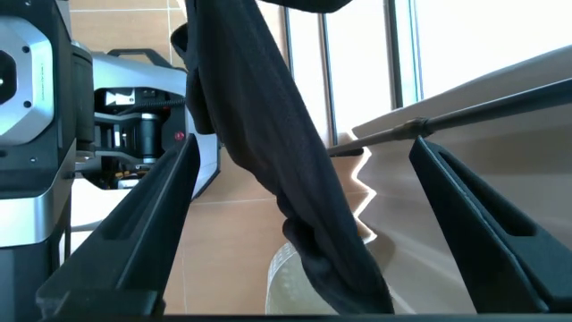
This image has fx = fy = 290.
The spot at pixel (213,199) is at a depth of 3.9ft.
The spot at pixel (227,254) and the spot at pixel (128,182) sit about 1.6ft from each other.
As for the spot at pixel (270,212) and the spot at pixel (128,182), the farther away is the spot at pixel (270,212).
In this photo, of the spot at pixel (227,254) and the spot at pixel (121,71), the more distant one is the spot at pixel (227,254).
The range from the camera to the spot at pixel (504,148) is 1.8ft.
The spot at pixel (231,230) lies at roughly 4.0ft from the camera.
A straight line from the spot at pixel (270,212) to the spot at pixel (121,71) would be 2.5ft long.
